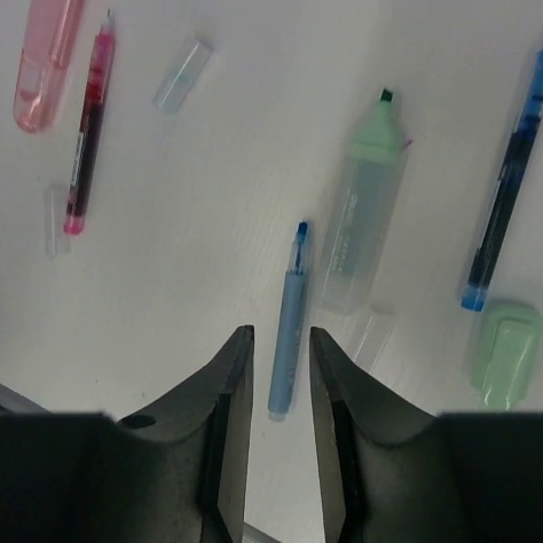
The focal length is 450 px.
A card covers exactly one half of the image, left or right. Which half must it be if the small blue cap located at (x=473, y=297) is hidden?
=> right
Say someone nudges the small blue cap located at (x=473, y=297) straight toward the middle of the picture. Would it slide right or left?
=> left
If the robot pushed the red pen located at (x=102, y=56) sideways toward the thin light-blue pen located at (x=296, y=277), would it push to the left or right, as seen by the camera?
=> right
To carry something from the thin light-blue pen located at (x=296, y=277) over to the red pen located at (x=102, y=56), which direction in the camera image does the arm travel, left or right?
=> left
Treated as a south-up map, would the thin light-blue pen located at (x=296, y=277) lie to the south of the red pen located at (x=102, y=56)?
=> no
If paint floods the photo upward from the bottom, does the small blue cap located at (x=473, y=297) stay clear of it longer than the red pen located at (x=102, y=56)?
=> no
